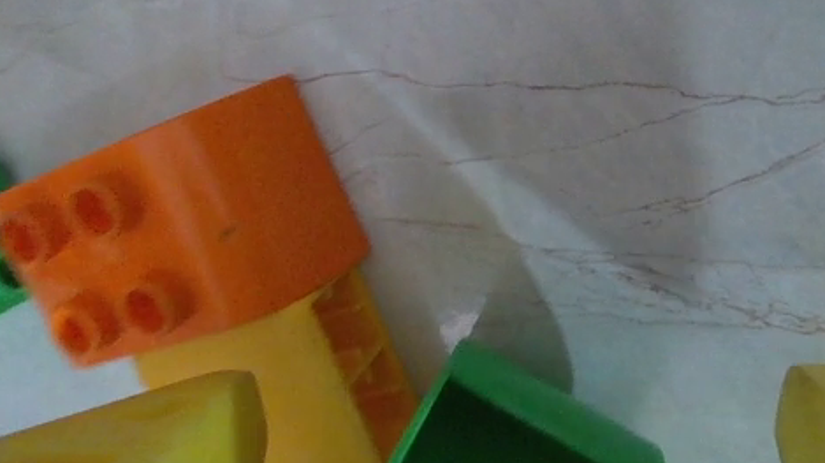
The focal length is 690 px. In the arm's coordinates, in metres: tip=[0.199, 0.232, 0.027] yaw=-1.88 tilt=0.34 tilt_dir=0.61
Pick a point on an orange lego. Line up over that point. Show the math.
Orange lego: pixel (336, 395)
Spot straight below the gripper: (523, 393)
Gap right in the image ≈ -0.029 m
Gap up in the image ≈ -0.006 m
Image right, in the arm's axes = (cos(yaw), sin(yaw)) = (cos(-1.88), sin(-1.88)) = (-0.304, -0.953)
Image up, in the arm's axes = (-sin(yaw), cos(yaw)) = (0.953, -0.304)
Move = gap right × image right + gap up × image up = -0.029 × (-0.304, -0.953) + (-0.006) × (0.953, -0.304) = (0.003, 0.029) m
Goal = tip + move = (0.199, 0.232) + (0.003, 0.029) = (0.202, 0.261) m
Distance to move = √(0.003² + 0.029²) = 0.029 m
Lined up before the move (within 0.02 m)? 0.029 ≥ 0.02, so no
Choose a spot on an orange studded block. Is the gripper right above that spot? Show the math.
Orange studded block: pixel (201, 224)
Spot straight below the gripper: (523, 393)
Gap right in the image ≈ -0.046 m
Gap up in the image ≈ 0.022 m
Image right, in the arm's axes = (cos(yaw), sin(yaw)) = (cos(-1.88), sin(-1.88)) = (-0.304, -0.953)
Image up, in the arm's axes = (-sin(yaw), cos(yaw)) = (0.953, -0.304)
Move = gap right × image right + gap up × image up = -0.046 × (-0.304, -0.953) + 0.022 × (0.953, -0.304) = (0.035, 0.037) m
Goal = tip + move = (0.199, 0.232) + (0.035, 0.037) = (0.234, 0.269) m
Distance to move = √(0.035² + 0.037²) = 0.051 m
Lined up (within 0.02 m)? 0.051 ≥ 0.02, so no
